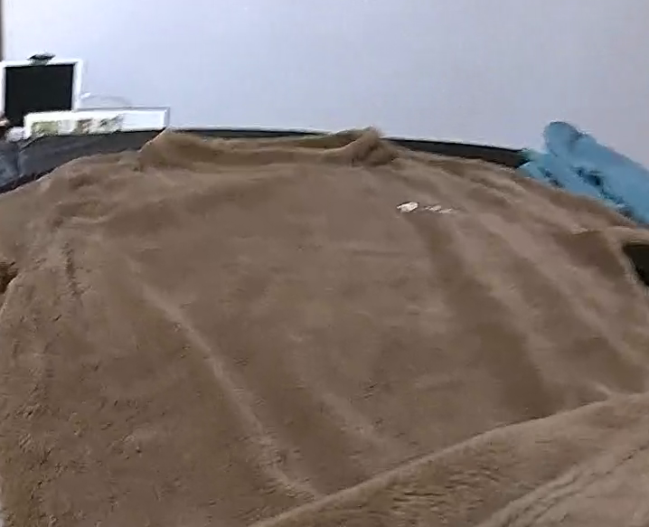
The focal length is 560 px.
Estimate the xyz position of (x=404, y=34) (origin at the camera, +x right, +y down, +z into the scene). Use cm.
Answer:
(18.8, -52.8, 118.7)

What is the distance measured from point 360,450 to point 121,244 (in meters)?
0.21

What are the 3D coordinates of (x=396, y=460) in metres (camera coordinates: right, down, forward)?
(0.028, 0.073, 0.198)

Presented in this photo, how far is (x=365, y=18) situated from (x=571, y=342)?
1.07 m

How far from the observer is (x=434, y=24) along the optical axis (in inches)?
46.25

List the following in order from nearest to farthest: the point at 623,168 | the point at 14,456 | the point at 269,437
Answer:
the point at 14,456, the point at 269,437, the point at 623,168

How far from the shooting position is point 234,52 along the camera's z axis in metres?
1.20

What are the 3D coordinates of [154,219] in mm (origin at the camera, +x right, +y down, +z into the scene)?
(-115, -33, 370)

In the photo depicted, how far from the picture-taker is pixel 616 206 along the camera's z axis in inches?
21.95

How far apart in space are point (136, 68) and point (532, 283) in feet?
3.72

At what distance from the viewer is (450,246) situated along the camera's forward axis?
393 millimetres

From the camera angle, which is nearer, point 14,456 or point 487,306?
point 14,456

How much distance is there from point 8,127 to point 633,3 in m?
1.47

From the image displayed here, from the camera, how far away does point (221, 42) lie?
1.19 meters

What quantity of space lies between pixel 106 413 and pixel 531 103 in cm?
128.1

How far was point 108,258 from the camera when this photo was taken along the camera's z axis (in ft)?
1.01

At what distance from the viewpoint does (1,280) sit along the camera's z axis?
26.2 centimetres

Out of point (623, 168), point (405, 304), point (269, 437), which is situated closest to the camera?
point (269, 437)

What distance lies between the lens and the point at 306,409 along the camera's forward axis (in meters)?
0.22

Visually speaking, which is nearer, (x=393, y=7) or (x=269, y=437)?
(x=269, y=437)

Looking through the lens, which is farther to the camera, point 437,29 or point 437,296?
point 437,29

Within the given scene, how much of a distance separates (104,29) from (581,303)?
121.1 centimetres

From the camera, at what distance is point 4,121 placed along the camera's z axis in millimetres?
1071
